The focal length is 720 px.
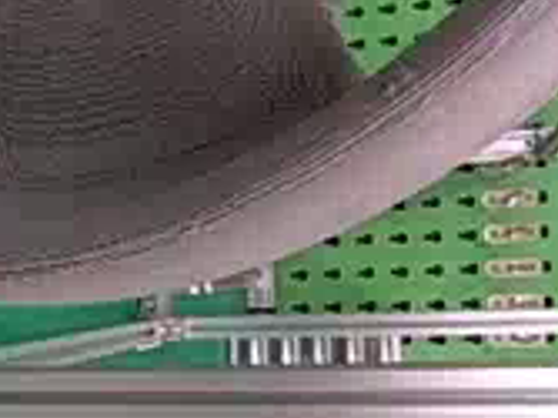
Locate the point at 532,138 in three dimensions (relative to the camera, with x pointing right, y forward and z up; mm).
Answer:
(354, 1029, 97)

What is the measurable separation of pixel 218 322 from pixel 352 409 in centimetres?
42.6

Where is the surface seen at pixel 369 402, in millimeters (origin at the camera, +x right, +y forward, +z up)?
(31, 252, -68)

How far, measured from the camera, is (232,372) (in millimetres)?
261

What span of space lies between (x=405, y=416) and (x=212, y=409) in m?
0.069

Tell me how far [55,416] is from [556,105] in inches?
37.33

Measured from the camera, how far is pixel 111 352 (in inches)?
21.65

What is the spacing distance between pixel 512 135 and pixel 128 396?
34.76 inches

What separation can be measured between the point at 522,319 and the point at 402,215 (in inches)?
18.39

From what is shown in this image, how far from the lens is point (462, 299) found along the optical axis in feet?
3.466

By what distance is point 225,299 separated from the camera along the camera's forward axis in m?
0.932

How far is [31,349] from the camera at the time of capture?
1.419 feet

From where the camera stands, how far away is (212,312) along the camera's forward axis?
2.778 feet

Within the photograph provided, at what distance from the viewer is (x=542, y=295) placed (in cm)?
103.6

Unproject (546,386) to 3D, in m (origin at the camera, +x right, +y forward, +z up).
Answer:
(0.089, 0.241, -0.059)

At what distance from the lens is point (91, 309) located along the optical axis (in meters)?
0.568

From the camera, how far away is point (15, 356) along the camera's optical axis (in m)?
0.412
